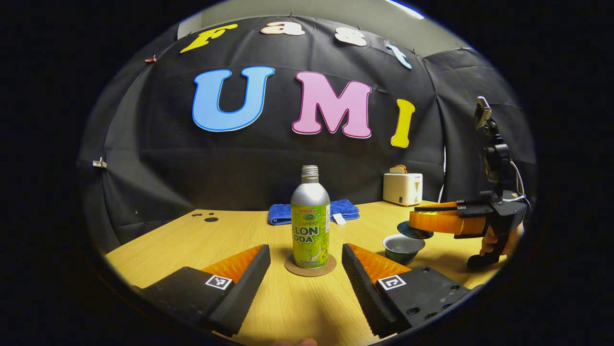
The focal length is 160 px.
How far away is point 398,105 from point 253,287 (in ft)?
2.985

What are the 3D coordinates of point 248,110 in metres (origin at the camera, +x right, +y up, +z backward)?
(-0.223, 0.276, -0.502)

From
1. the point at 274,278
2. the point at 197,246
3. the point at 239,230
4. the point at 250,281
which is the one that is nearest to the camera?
the point at 250,281

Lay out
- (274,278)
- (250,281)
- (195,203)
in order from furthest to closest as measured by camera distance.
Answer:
(195,203)
(274,278)
(250,281)

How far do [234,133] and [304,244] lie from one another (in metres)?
0.503

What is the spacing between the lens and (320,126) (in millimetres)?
561

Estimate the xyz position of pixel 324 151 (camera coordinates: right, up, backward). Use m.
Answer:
(0.068, 0.106, -0.596)

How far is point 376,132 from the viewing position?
0.632m

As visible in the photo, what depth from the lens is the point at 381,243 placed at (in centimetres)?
32.1

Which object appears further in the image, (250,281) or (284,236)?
(284,236)

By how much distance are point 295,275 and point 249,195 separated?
42.0 centimetres

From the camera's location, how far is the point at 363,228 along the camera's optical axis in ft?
1.429

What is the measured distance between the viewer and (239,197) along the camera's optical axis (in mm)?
561

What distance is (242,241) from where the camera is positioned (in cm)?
33.1

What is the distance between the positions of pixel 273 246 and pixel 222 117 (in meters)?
0.537

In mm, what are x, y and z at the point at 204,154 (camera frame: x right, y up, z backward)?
(-412, 94, -508)

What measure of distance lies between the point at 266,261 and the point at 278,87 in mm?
630

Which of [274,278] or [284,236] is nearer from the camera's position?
[274,278]

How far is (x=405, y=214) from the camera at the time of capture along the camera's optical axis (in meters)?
0.502

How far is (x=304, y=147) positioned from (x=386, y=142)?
0.399 m

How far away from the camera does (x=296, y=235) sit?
0.230 meters

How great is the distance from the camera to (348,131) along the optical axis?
59.0 cm

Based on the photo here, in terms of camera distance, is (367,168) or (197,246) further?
(367,168)
